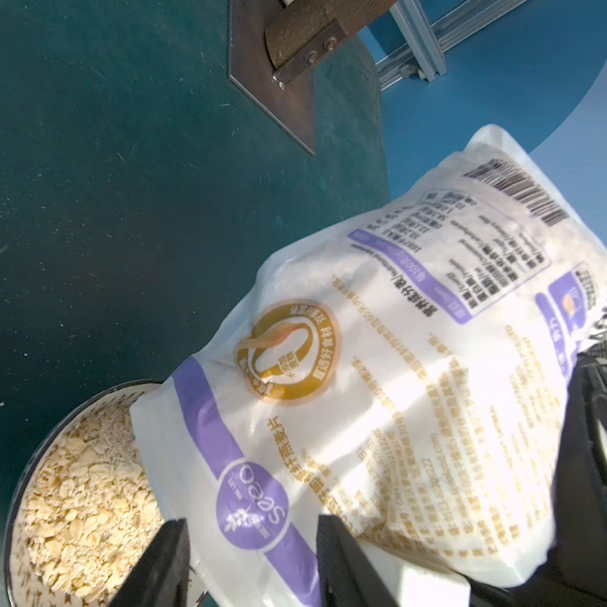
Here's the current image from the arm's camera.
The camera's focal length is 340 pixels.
Query: Fingertips: closer than 2 centimeters to the oat bag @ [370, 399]? Return a boolean.
Result: false
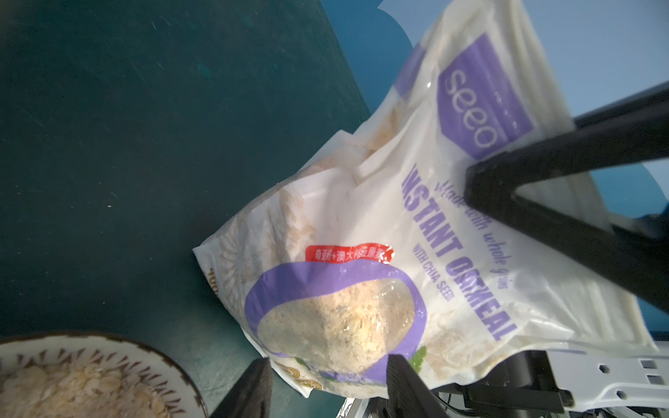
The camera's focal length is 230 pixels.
Query: Fingertips: closer than 6 centimeters to the oat bag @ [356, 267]? Return a boolean.
Result: true
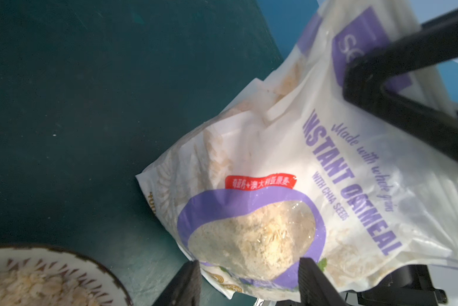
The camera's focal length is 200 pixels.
Query: Fingertips: closer than 21 centimeters to the heaped breakfast bowl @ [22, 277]? Return a boolean.
Result: true
